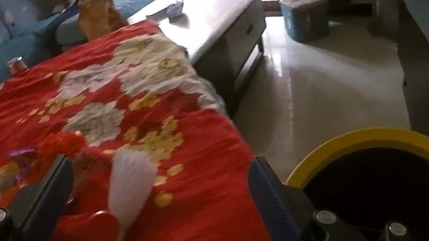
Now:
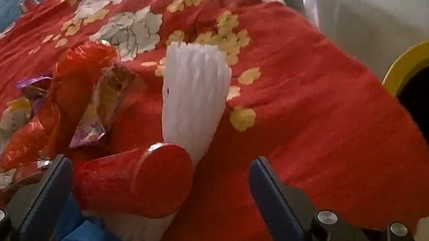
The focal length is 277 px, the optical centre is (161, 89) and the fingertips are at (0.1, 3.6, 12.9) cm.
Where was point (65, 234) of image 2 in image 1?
out of view
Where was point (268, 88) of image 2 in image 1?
[184, 180]
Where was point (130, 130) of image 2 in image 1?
[91, 199]
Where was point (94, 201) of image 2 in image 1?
out of view
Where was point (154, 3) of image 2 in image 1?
[120, 99]
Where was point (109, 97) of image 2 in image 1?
[78, 174]
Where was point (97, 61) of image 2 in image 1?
[71, 147]
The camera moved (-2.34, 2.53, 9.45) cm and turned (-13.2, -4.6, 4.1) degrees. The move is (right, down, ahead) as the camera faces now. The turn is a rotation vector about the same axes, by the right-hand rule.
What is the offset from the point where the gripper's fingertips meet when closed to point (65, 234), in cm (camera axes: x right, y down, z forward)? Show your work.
Match in image 1: out of view, so can't triangulate
Estimated depth ≈ 12.5 cm
Right of the camera ≈ -5.1 cm
Down from the camera ≈ 7.7 cm
Offset = (right, down, depth) - fingertips = (-5.1, 7.7, 12.5) - (0.1, 3.6, 12.9) = (-5.2, 4.1, -0.4) cm
Between the fingers? no
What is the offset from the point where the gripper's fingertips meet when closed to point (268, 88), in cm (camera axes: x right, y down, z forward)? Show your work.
Match in image 1: (184, 180)
Lens distortion: small
Without the rotation = (184, 180) rotated by (13.2, 4.6, -4.1) degrees = (209, 111)
Shift in x = 209 - 268 = -59 px
Pixels from centre = 209 - 161 = 48 px
Depth = (focal length · move right - pixels from centre · move ahead) / shift = (277 · (-2.34) - 48 · 9.45) / (-59) = (-648.18 - 453.6) / (-59) = -1101.78 / (-59) = 18.7 cm
Right of the camera ≈ 7.6 cm
Down from the camera ≈ 0.0 cm
Offset = (right, down, depth) - fingertips = (7.6, 0.0, 18.7) - (0.1, 3.6, 12.9) = (7.5, -3.6, 5.8) cm
Between the fingers? no
